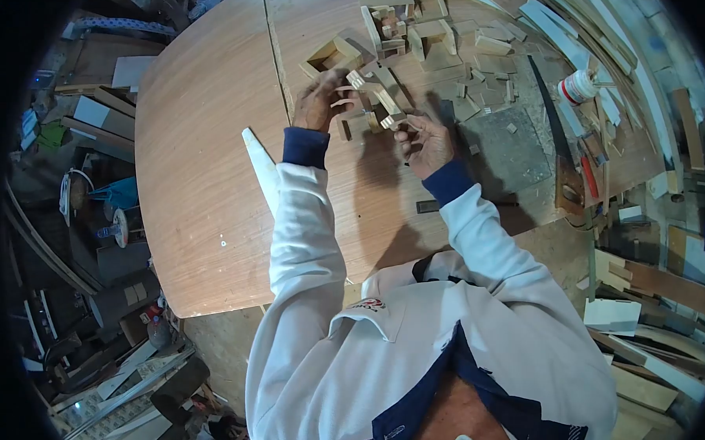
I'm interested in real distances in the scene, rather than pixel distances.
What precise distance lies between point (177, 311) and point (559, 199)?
132.8 centimetres

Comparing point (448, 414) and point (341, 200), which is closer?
point (448, 414)

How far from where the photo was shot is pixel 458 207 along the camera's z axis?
32.7 cm

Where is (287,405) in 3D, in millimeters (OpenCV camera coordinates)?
(-63, 167, 165)

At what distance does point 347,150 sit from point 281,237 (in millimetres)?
295

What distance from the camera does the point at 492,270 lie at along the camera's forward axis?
30.1cm

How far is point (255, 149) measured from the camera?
582 millimetres

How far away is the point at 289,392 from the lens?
0.178m

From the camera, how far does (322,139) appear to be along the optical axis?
34.6 cm

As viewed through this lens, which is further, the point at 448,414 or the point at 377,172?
the point at 377,172

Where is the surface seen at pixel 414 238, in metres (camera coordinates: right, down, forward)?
(0.140, 0.042, 0.537)

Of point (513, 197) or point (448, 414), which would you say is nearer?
point (448, 414)

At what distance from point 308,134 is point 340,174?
23.3 centimetres

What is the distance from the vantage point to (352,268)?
0.566 meters

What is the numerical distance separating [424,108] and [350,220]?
315mm

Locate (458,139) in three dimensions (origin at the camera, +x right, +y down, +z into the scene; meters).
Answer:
(0.229, -0.180, 0.471)

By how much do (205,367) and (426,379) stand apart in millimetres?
2583

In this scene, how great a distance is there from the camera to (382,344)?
0.225 meters

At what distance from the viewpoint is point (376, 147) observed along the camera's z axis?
533mm

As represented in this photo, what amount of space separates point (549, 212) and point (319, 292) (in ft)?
1.862

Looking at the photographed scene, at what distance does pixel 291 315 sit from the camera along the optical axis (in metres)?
0.269
